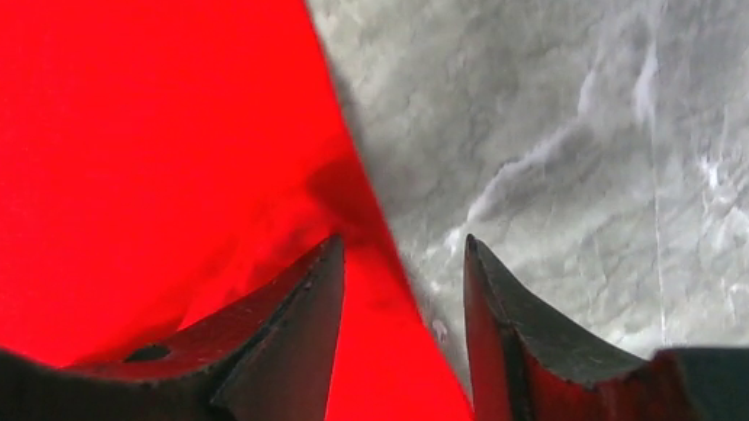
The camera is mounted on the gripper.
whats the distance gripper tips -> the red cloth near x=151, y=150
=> 7.0 cm.
